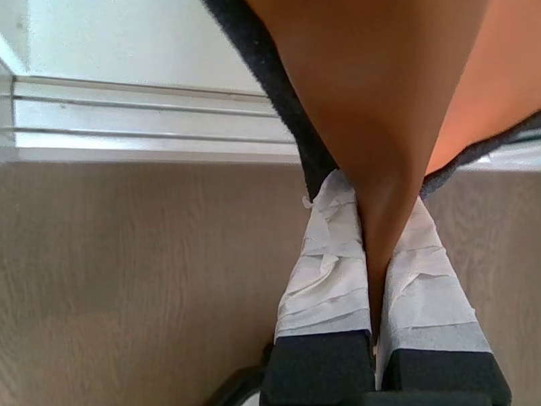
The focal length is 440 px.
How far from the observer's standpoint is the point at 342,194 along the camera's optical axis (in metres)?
0.13

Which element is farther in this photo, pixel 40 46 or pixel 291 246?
pixel 291 246

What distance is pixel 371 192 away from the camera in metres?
0.12

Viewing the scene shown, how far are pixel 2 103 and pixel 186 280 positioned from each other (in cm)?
37.2

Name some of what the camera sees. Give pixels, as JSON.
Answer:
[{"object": "cushion", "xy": [389, 57]}]

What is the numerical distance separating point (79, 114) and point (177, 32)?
17.0 centimetres

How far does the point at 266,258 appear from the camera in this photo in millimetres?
797

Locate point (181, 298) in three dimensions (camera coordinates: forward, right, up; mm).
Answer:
(773, -148, -163)

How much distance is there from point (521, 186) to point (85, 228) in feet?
2.99

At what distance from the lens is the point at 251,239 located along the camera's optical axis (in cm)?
78.9

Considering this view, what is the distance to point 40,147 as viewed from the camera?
0.57 meters

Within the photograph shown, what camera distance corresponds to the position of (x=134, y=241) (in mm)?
741

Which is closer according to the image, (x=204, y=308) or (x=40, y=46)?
(x=40, y=46)

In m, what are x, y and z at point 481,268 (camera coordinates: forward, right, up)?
(0.981, 0.495, -0.155)

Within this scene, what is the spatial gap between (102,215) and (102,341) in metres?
0.20

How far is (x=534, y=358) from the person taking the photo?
42.47 inches

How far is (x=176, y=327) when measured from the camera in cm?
77.6

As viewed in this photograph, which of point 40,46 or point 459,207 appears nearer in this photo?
point 40,46
